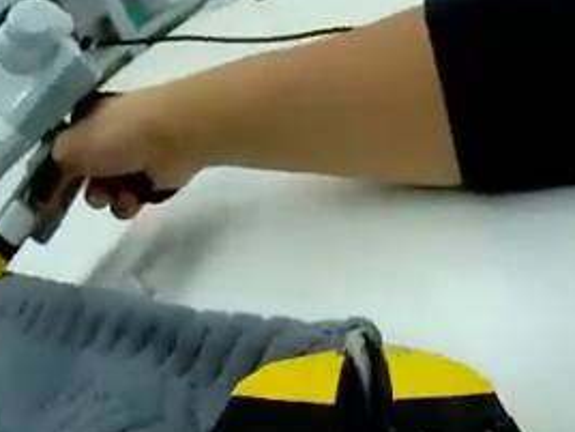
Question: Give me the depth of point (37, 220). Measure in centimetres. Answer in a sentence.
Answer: In camera coordinates, point (37, 220) has a depth of 26.3 cm.

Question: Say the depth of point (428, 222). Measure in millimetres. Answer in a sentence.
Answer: The z-distance from the camera to point (428, 222) is 209 mm.

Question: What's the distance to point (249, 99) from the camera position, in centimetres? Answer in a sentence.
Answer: Measured from the camera, point (249, 99) is 21.9 cm away.

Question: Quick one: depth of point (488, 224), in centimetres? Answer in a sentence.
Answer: From the viewpoint of this photo, point (488, 224) is 18.8 cm away.

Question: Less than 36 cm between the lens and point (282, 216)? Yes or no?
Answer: Yes

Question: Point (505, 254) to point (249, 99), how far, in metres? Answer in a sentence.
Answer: Measured point to point, point (505, 254) and point (249, 99) are 0.139 m apart.

